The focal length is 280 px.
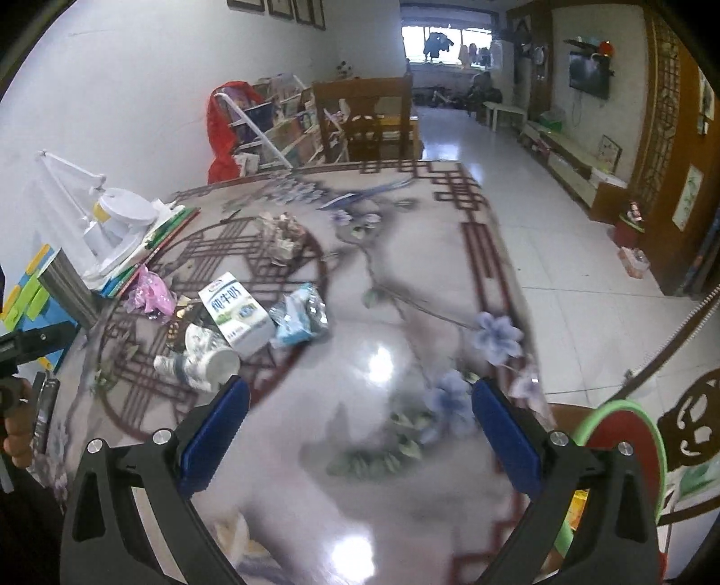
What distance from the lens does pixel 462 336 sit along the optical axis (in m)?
0.275

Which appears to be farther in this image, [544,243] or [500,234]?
[544,243]

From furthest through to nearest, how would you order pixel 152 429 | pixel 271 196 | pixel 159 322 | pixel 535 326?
pixel 535 326 > pixel 271 196 > pixel 159 322 > pixel 152 429

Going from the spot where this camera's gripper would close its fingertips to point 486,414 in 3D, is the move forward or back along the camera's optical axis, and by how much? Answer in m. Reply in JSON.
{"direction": "back", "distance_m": 0.036}

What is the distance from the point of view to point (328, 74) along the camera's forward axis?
7.316 ft

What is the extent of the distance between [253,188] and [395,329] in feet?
1.730

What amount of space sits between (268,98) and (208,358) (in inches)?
54.62

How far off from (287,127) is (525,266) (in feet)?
4.844

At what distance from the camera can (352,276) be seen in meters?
0.352

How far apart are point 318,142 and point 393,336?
59.96 inches

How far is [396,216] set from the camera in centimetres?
43.4

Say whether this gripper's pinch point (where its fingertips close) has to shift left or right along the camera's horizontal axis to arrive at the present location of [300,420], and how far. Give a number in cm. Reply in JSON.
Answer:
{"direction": "left", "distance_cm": 5.6}

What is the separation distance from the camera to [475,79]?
10.855ft

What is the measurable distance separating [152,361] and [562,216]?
2.485 meters

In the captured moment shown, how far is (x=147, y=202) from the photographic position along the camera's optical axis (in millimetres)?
500

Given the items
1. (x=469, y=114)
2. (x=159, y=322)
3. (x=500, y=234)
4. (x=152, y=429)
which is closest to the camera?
(x=152, y=429)

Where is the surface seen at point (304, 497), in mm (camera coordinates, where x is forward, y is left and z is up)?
(187, 47, -162)

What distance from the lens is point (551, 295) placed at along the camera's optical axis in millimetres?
1212

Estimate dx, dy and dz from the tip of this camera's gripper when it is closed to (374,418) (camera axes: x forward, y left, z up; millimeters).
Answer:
(101, -12, -65)

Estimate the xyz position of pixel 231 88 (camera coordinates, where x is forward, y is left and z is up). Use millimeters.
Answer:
(812, 542, 905)

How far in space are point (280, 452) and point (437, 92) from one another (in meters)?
5.607

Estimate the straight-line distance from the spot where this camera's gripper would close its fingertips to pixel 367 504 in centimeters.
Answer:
13.5

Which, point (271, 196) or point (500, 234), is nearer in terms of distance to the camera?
point (500, 234)

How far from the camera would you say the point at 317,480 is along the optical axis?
7.75 inches

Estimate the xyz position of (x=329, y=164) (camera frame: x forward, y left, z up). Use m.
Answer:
(0.629, 0.076, 0.345)

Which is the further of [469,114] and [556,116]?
[469,114]

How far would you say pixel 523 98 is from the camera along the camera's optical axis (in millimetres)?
2864
